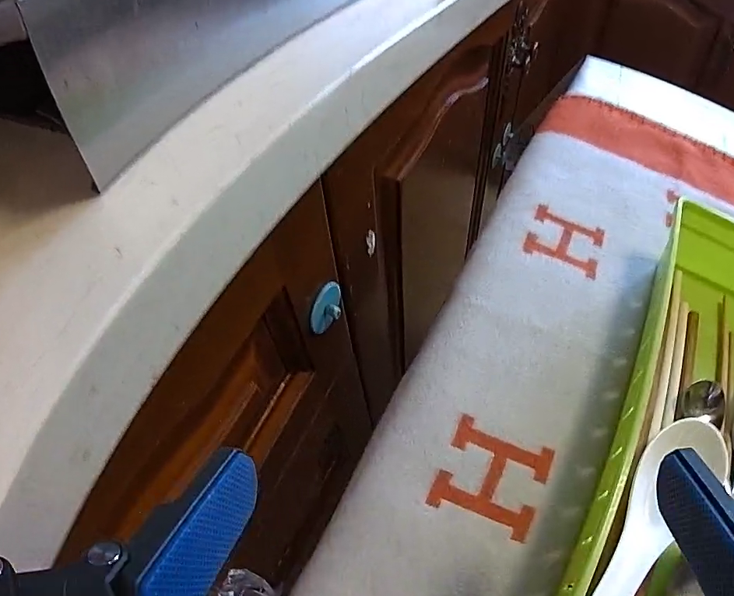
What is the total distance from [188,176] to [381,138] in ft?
0.560

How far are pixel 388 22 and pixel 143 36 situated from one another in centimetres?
14.7

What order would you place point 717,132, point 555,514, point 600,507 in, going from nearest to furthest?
point 600,507
point 555,514
point 717,132

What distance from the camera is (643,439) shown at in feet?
0.604

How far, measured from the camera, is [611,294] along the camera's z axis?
0.240 meters

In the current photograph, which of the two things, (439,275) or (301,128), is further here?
(439,275)

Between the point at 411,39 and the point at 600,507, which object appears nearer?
the point at 600,507

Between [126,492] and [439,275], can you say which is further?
[439,275]

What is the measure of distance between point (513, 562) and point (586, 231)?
196 mm

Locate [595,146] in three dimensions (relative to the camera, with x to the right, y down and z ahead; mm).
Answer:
(168, -117, 318)

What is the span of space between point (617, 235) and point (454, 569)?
21.6cm

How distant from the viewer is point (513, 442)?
7.82 inches

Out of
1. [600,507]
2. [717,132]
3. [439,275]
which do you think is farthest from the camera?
[439,275]

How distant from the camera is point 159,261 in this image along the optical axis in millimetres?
149

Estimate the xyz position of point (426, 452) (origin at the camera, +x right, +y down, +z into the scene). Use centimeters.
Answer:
(2.5, 6.7, 20.0)

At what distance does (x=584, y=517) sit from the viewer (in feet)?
0.572

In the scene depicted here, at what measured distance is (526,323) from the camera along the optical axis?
0.767ft

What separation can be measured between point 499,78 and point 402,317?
12.20 inches

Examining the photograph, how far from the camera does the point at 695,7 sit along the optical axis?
0.614 metres

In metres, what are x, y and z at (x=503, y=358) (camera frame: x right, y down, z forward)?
(0.065, 0.029, 0.223)

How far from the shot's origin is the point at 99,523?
17.5 cm

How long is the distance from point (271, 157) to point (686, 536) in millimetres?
185

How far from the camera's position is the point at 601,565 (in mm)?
154
